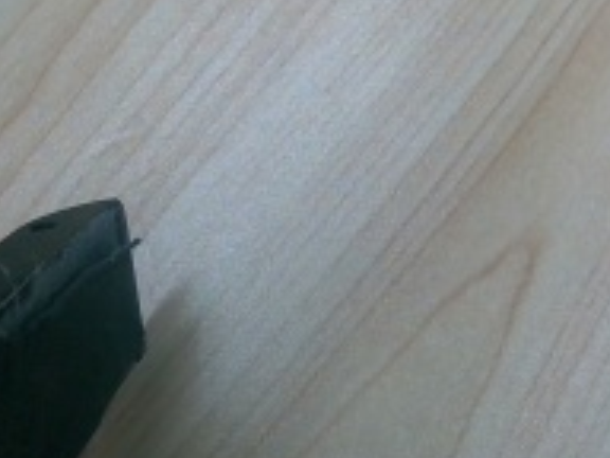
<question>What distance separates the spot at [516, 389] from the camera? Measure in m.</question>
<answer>0.093m</answer>
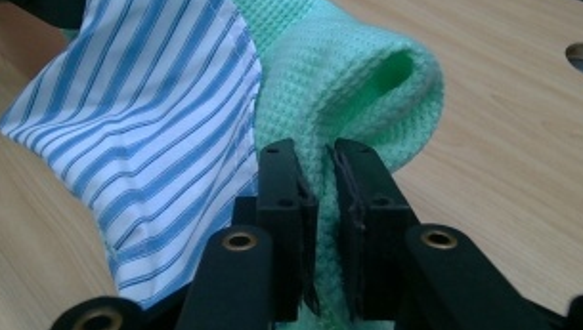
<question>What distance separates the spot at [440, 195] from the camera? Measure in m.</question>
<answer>0.261m</answer>
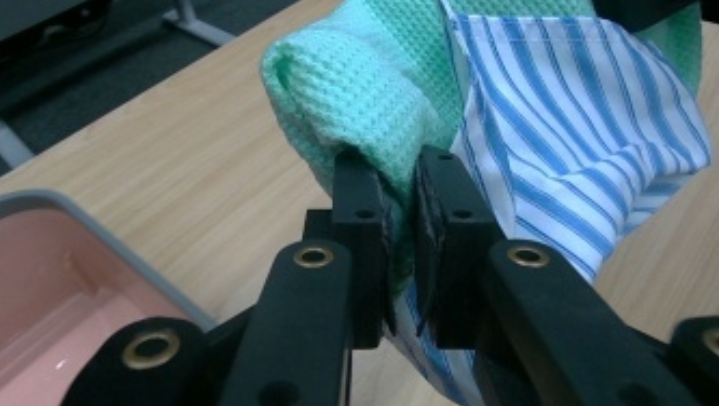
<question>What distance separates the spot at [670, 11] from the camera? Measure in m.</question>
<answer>0.145m</answer>
